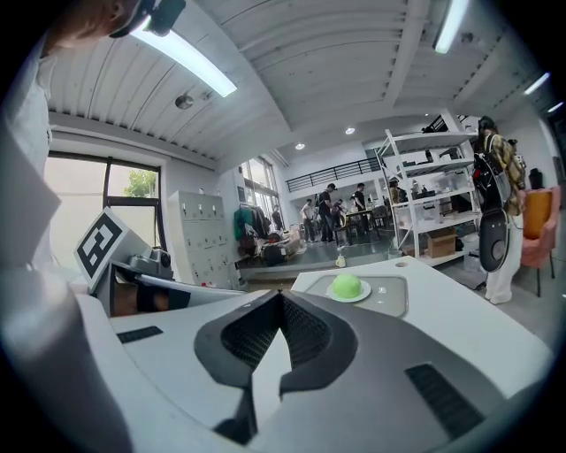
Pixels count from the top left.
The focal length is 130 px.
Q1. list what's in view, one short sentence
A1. Gripper jaws, a white table with a tray and a green rounded object, a white shelf unit, lockers, a pink chair, a clothes rack and several people.

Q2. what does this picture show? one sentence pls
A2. A fisheye view past a gripper's dark jaws, looking across a workspace towards an upper railing, with people standing about in the background.

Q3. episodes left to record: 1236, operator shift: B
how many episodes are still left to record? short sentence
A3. There are 1236 episodes left to record.

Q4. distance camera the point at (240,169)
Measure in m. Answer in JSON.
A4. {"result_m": 3.85}

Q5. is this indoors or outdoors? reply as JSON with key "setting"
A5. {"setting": "indoors"}

